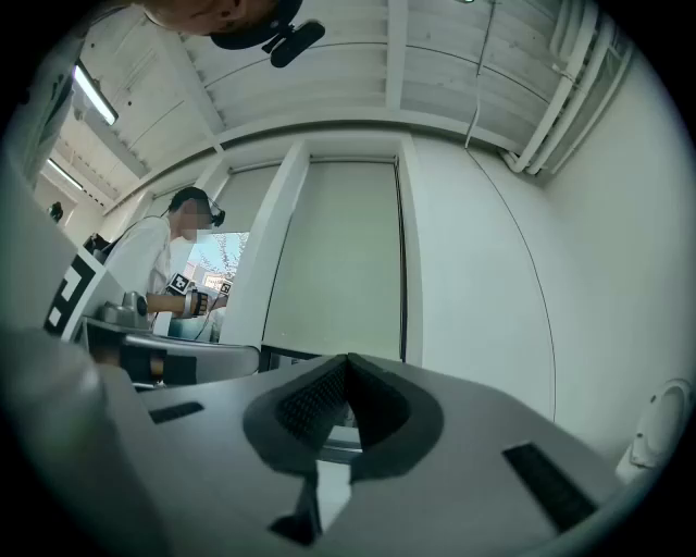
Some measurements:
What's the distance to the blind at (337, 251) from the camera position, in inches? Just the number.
36.0
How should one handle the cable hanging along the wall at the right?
Move it gently, without pulling.
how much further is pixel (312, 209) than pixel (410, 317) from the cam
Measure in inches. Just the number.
11.6
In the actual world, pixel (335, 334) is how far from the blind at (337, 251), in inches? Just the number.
17.5
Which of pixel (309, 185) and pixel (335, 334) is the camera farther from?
pixel (309, 185)
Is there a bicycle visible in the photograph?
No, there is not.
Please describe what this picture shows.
A fisheye view past a gripper's dark jaws shows a white room with tall covered windows, a person in a white top and dark cap working at the left, and part of another person's head at the top.
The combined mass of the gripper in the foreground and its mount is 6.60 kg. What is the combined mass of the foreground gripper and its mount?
The combined mass is 6.60 kg.
